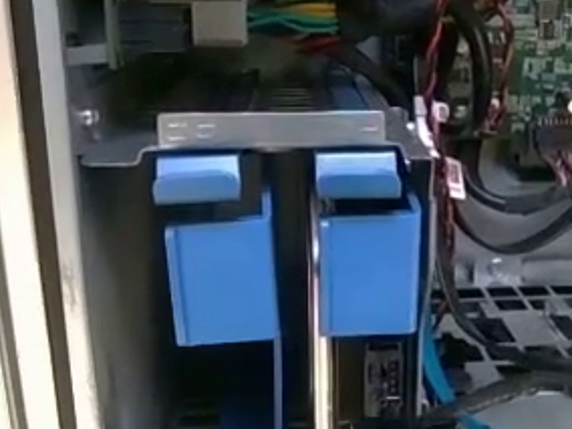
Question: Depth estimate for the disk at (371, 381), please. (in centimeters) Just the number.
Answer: 17.6

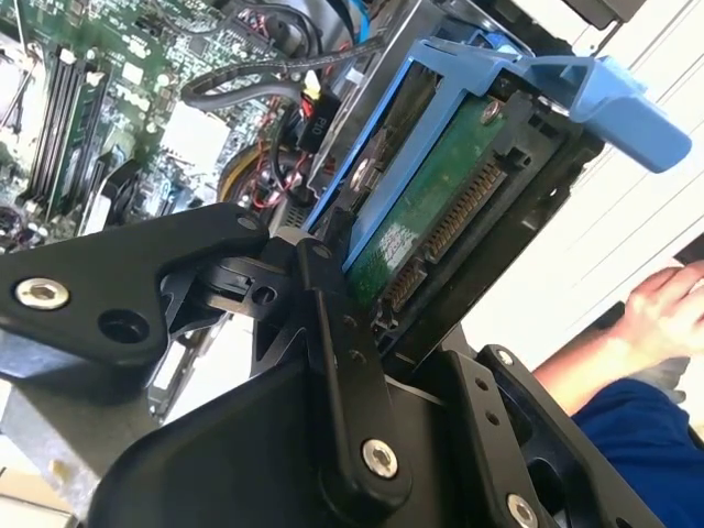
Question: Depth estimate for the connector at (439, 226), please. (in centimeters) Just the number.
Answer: 10.3

